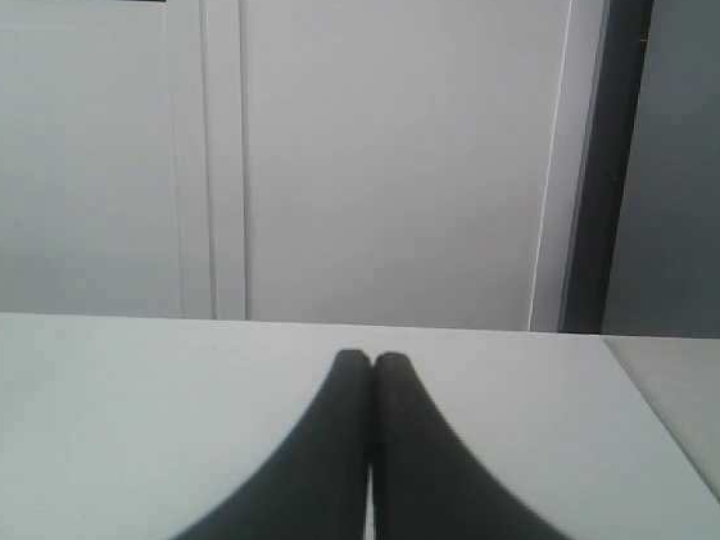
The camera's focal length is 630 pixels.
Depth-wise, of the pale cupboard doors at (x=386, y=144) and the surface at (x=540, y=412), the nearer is the surface at (x=540, y=412).
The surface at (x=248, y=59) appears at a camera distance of 1.09 m.
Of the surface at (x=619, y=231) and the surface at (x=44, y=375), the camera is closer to the surface at (x=44, y=375).
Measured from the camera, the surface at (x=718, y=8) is 0.88 m away.
